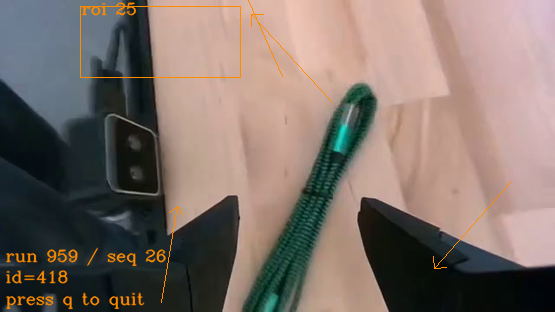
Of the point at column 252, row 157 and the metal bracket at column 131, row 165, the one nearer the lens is the metal bracket at column 131, row 165.
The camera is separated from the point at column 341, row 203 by 0.168 m.
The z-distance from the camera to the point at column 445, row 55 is 0.177 m.
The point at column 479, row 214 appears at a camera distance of 0.161 m.
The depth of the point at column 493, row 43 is 0.176 m.
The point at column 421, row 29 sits 0.182 m from the camera.
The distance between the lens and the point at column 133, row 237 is 0.169 m.
